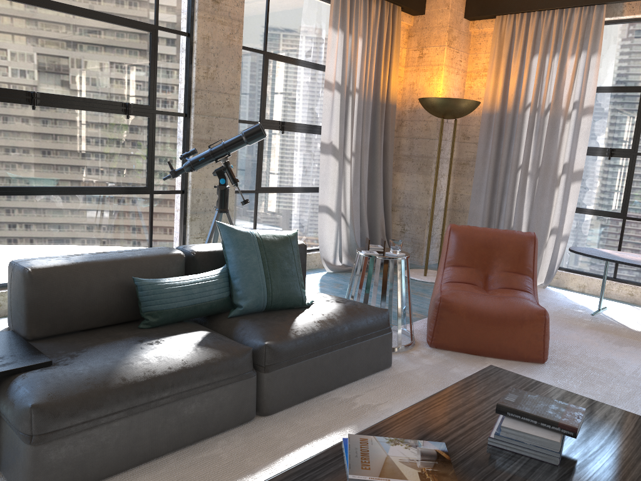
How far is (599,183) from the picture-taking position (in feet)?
18.4

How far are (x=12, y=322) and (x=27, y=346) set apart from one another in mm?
218

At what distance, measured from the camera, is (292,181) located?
551 cm

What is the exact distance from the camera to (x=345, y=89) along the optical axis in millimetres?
5487

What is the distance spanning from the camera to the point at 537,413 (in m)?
1.88

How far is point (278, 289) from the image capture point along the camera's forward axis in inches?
115

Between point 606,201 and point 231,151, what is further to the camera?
point 606,201

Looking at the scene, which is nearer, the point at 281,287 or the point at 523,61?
the point at 281,287

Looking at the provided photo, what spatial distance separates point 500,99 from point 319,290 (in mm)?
2944

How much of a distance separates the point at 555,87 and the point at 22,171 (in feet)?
15.9

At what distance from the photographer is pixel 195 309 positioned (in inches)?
106

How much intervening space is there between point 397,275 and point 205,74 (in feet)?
7.59

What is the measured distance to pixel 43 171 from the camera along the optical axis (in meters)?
3.78

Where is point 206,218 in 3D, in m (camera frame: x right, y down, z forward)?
(-0.98, -0.19, 4.74)

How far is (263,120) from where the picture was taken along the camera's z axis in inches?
201

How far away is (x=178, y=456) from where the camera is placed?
2.22 meters

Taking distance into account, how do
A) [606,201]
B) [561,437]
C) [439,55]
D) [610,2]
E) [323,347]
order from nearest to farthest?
[561,437] < [323,347] < [610,2] < [606,201] < [439,55]

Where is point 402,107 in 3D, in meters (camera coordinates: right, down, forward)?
(0.96, -1.55, 6.46)

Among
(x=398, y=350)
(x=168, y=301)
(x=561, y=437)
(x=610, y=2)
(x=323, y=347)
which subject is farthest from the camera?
(x=610, y=2)

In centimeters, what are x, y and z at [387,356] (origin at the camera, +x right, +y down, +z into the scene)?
(39, 68, 325)

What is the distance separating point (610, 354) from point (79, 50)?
4.22 m

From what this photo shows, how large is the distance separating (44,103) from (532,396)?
3445mm

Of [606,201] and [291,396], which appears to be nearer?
[291,396]
